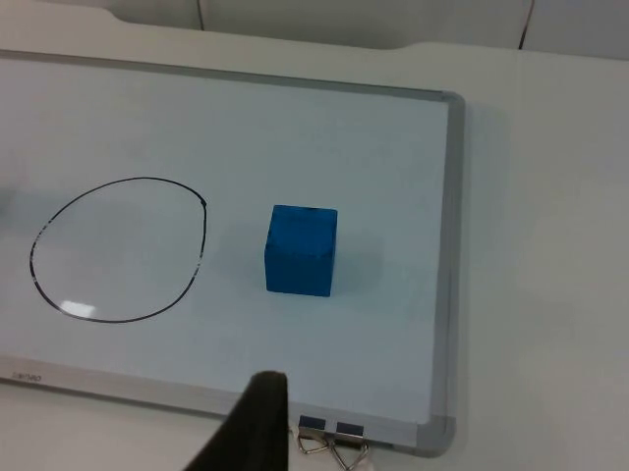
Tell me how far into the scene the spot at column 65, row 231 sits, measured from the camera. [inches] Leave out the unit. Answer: 20
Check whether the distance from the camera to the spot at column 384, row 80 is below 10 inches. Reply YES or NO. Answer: NO
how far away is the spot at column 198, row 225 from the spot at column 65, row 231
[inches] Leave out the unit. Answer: 4
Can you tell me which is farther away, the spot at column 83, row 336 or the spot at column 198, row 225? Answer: spot at column 198, row 225
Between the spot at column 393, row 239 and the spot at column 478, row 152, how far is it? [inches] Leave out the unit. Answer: 6
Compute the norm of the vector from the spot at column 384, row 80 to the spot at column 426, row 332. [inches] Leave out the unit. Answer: 13
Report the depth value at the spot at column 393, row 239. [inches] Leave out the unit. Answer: 20
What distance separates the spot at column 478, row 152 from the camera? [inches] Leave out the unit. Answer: 23
